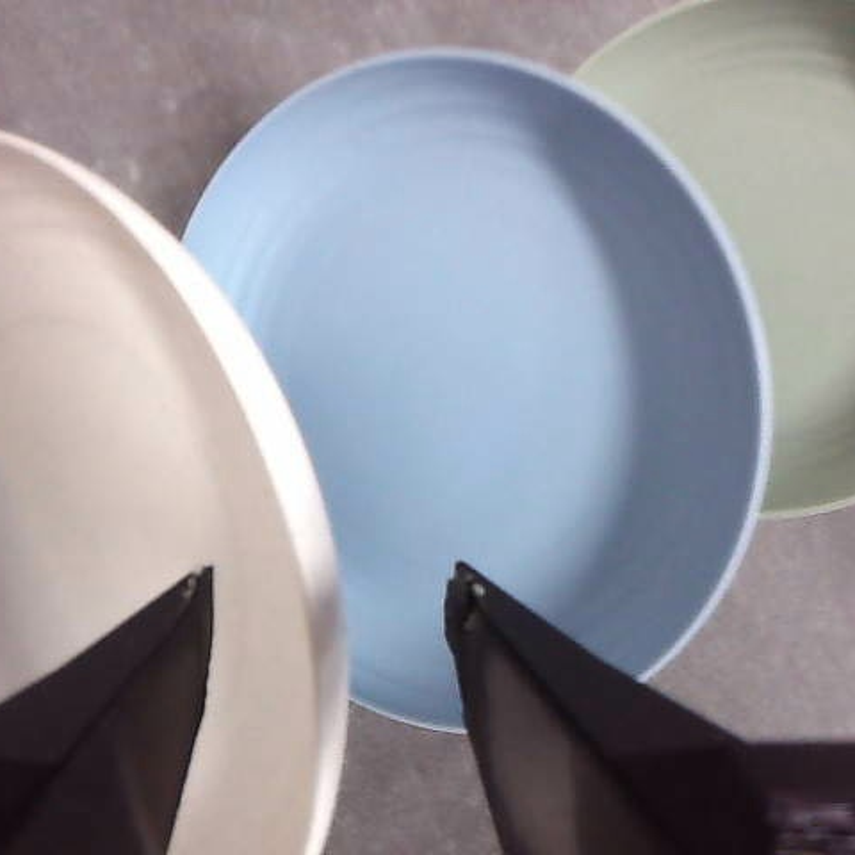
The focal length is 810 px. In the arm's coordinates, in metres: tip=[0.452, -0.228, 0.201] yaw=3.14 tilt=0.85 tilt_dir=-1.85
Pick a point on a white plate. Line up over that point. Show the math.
White plate: pixel (43, 419)
Where the gripper would land: (331, 592)
Offset right in the picture ≈ -0.055 m
Offset up in the picture ≈ 0.059 m
Picture right, in the arm's axes = (cos(yaw), sin(yaw)) = (cos(3.14), sin(3.14)) = (-1.000, 0.002)
Picture up, in the arm's axes = (-sin(yaw), cos(yaw)) = (-0.002, -1.000)
Move = offset right * picture right + offset up * picture up = -0.055 * (-1.000, 0.002) + 0.059 * (-0.002, -1.000) = (0.055, -0.059) m
Target = tip + move = (0.452, -0.228) + (0.055, -0.059) = (0.507, -0.287) m
Distance to move = sqrt(0.055^2 + (-0.059)^2) = 0.081 m
Lined up before the move (within 0.02 m)? 0.081 >= 0.02, so no
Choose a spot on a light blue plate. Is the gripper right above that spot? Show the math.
Light blue plate: pixel (490, 293)
Where the gripper would land: (331, 592)
Offset right in the picture ≈ 0.069 m
Offset up in the picture ≈ 0.113 m
Picture right, in the arm's axes = (cos(yaw), sin(yaw)) = (cos(3.14), sin(3.14)) = (-1.000, 0.002)
Picture up, in the arm's axes = (-sin(yaw), cos(yaw)) = (-0.002, -1.000)
Move = offset right * picture right + offset up * picture up = 0.069 * (-1.000, 0.002) + 0.113 * (-0.002, -1.000) = (-0.069, -0.113) m
Target = tip + move = (0.452, -0.228) + (-0.069, -0.113) = (0.383, -0.341) m
Distance to move = sqrt((-0.069)^2 + (-0.113)^2) = 0.132 m
Lined up (within 0.02 m)? 0.132 >= 0.02, so no
